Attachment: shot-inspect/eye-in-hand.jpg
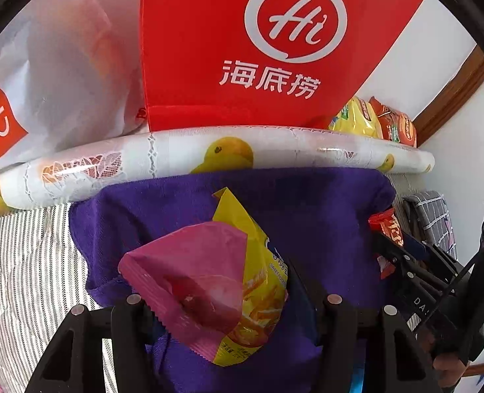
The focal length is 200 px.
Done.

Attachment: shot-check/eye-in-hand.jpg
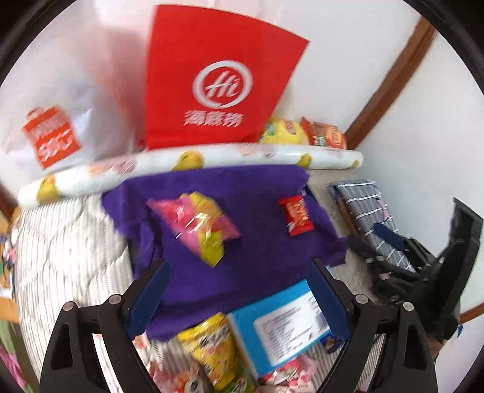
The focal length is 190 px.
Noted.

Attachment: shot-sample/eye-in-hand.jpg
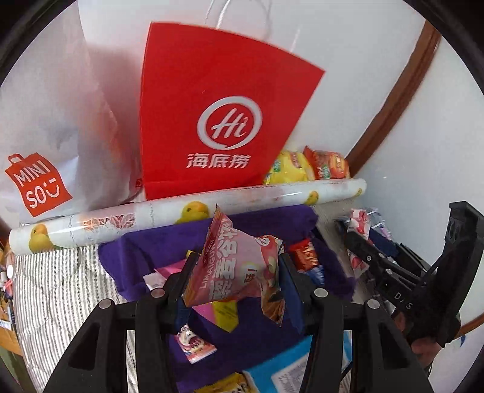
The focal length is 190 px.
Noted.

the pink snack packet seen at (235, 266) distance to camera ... 4 inches
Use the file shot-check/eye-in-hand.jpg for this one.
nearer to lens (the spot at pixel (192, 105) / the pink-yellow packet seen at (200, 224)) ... The pink-yellow packet seen at (200, 224)
